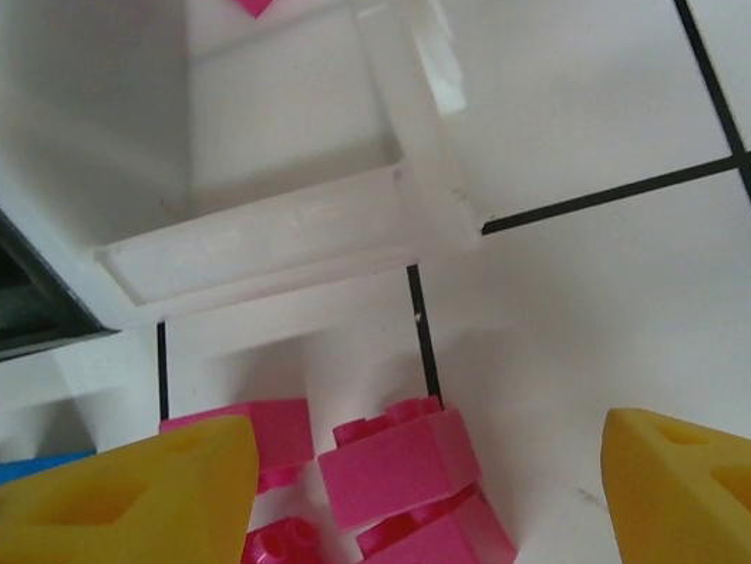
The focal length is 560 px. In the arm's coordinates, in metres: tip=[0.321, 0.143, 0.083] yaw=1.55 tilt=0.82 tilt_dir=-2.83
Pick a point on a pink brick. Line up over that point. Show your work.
Pink brick: pixel (403, 460)
Where the gripper would land: (511, 428)
Error right in the picture: about -0.021 m
Error up in the picture: about -0.006 m
Picture right, in the arm's axes = (cos(yaw), sin(yaw)) = (cos(1.55), sin(1.55)) = (0.021, 1.000)
Picture up, in the arm's axes = (-sin(yaw), cos(yaw)) = (-1.000, 0.021)
Move = error right * picture right + error up * picture up = -0.021 * (0.021, 1.000) + (-0.006) * (-1.000, 0.021) = (0.006, -0.021) m
Goal = tip + move = (0.321, 0.143) + (0.006, -0.021) = (0.327, 0.122) m
Distance to move = sqrt(0.006^2 + (-0.021)^2) = 0.022 m
Already lined up (within 0.02 m)? 0.022 >= 0.02, so no
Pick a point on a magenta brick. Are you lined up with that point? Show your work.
Magenta brick: pixel (282, 429)
Where the gripper would land: (511, 428)
Error right in the picture: about -0.064 m
Error up in the picture: about 0.001 m
Picture right, in the arm's axes = (cos(yaw), sin(yaw)) = (cos(1.55), sin(1.55)) = (0.021, 1.000)
Picture up, in the arm's axes = (-sin(yaw), cos(yaw)) = (-1.000, 0.021)
Move = error right * picture right + error up * picture up = -0.064 * (0.021, 1.000) + 0.001 * (-1.000, 0.021) = (-0.002, -0.064) m
Goal = tip + move = (0.321, 0.143) + (-0.002, -0.064) = (0.319, 0.079) m
Distance to move = sqrt((-0.002)^2 + (-0.064)^2) = 0.064 m
Lined up (within 0.02 m)? 0.064 >= 0.02, so no
